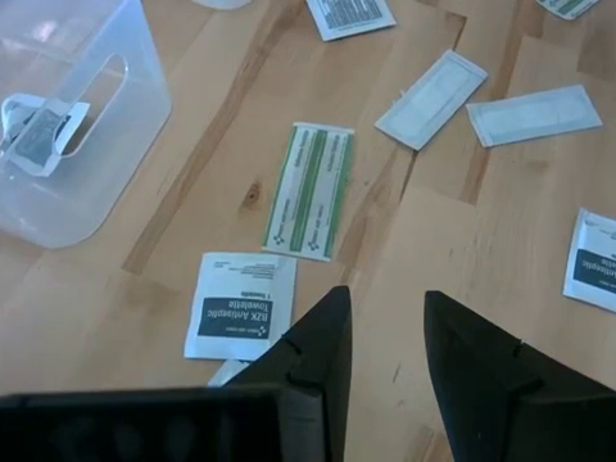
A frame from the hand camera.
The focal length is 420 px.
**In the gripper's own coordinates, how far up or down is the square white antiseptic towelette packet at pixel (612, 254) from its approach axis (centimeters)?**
down: 3.9 centimeters

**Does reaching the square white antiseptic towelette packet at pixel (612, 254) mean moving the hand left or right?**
right

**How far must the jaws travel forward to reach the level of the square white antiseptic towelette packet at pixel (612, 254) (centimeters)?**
12.9 centimeters

